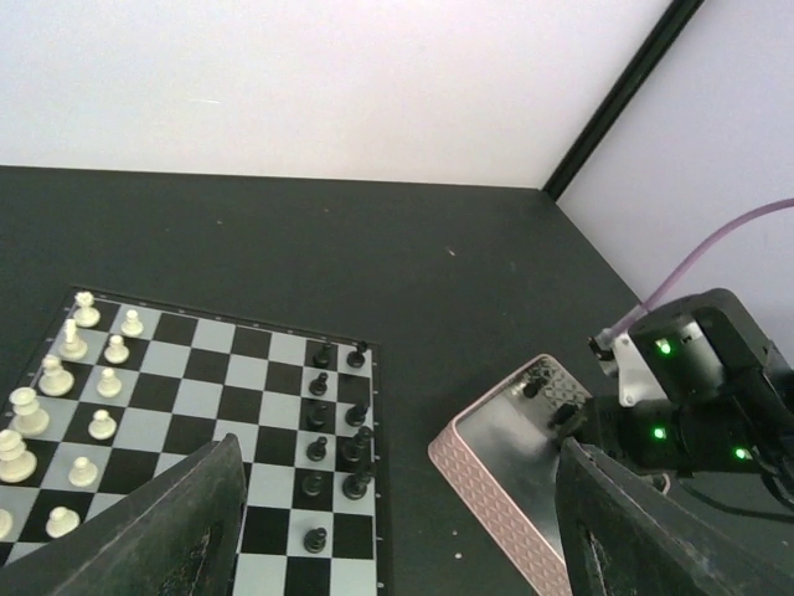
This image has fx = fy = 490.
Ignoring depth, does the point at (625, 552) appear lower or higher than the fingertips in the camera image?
In the camera image, the point at (625, 552) appears lower than the fingertips.
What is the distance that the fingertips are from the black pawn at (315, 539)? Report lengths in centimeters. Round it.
The distance from the fingertips to the black pawn at (315, 539) is 28 centimeters.
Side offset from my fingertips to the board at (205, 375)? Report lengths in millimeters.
The off-center distance of the board at (205, 375) from the gripper centerline is 162 millimeters left.
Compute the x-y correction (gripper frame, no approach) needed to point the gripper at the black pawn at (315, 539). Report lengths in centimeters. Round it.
To line the gripper up with the black pawn at (315, 539) in its own frame, it should move 6 centimeters left and 22 centimeters down.
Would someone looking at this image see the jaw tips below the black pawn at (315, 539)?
No.
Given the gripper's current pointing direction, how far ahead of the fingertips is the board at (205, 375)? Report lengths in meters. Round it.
Looking down the gripper's axis, the fingertips are behind the board at (205, 375) by 0.26 meters.
